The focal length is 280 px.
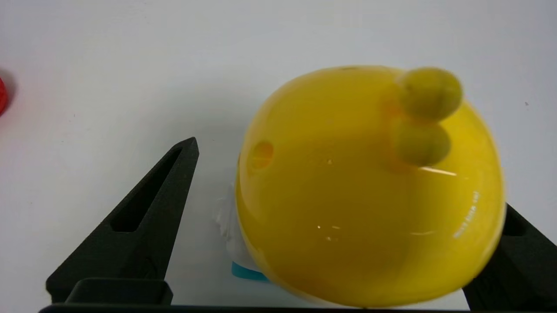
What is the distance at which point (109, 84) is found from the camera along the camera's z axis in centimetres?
17.0

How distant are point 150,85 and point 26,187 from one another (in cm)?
8.5

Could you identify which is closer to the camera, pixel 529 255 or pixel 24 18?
pixel 529 255

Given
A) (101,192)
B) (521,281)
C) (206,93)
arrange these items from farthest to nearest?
(206,93), (101,192), (521,281)

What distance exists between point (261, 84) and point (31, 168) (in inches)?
5.37

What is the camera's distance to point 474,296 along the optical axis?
0.076m

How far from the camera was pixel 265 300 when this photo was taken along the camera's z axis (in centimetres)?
13.9

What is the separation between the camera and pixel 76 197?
14.9 cm

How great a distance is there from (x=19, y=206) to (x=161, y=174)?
0.111 metres

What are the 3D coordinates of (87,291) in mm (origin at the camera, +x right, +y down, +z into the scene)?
(-38, 26, 55)

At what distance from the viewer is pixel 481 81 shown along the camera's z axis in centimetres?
18.6

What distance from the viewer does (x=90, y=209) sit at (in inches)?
5.80

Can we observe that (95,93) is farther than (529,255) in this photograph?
Yes

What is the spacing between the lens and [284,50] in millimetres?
184

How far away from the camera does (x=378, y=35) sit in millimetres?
192

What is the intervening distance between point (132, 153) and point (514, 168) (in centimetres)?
22.4

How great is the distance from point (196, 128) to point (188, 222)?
0.177 ft

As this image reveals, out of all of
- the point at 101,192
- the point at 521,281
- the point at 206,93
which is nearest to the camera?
the point at 521,281

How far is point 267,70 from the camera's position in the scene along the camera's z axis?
0.179 m

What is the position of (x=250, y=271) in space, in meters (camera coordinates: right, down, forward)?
(-0.013, 0.049, 0.122)

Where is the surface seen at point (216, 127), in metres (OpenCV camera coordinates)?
(-0.037, -0.018, 0.165)

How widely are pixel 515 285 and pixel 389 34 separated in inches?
6.83

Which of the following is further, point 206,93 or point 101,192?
point 206,93
